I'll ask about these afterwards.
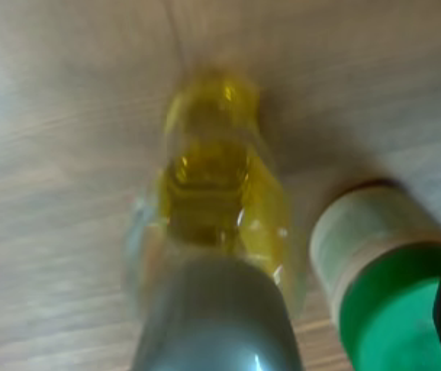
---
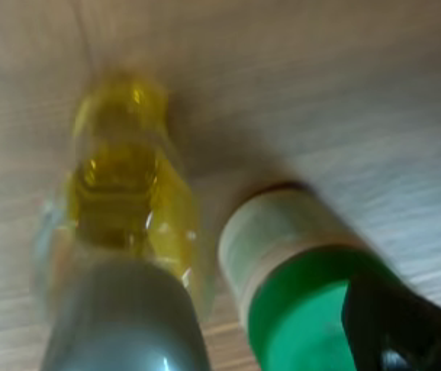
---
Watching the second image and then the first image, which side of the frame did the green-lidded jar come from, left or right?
Left.
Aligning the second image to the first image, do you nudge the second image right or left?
Right.
